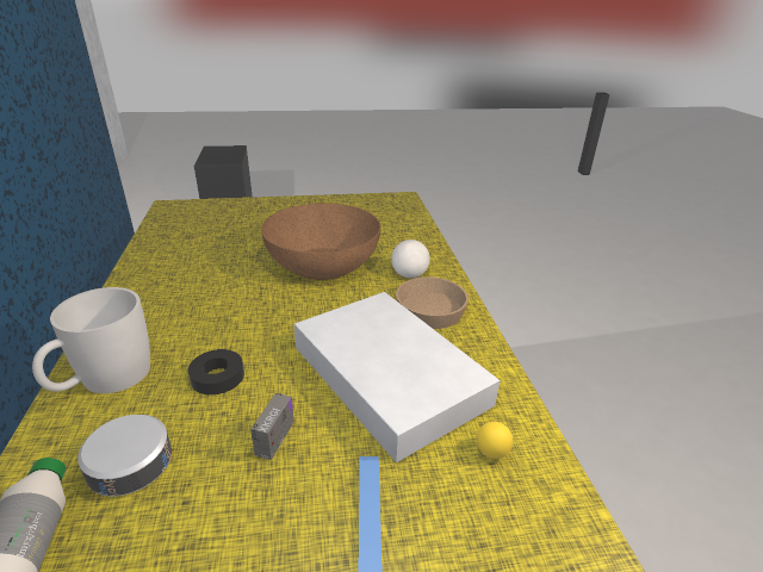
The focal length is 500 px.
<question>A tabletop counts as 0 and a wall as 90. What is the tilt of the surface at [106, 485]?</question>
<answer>90 degrees</answer>
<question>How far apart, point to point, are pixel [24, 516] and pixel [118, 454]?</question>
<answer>9.1 centimeters</answer>
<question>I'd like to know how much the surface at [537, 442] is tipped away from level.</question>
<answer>0 degrees</answer>
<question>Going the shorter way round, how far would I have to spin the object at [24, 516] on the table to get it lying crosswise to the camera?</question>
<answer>80 degrees</answer>
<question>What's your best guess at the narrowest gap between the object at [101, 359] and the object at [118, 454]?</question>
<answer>7.9 centimeters</answer>
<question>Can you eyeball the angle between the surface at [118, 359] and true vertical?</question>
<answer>4 degrees</answer>
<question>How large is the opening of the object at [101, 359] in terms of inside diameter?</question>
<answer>9.0 centimeters</answer>
